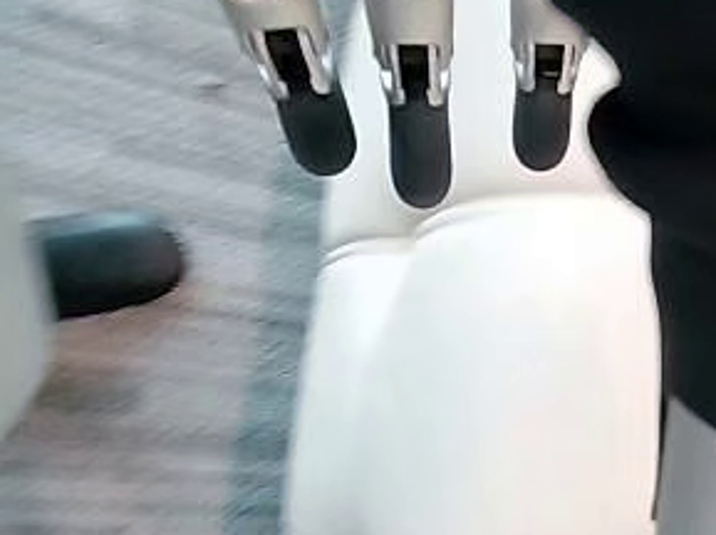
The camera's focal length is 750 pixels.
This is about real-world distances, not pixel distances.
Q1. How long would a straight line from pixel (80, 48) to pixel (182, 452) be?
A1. 11.9 inches.

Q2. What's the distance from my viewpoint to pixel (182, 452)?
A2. 23.0 inches.

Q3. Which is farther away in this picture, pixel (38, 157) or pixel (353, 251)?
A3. Pixel (38, 157).

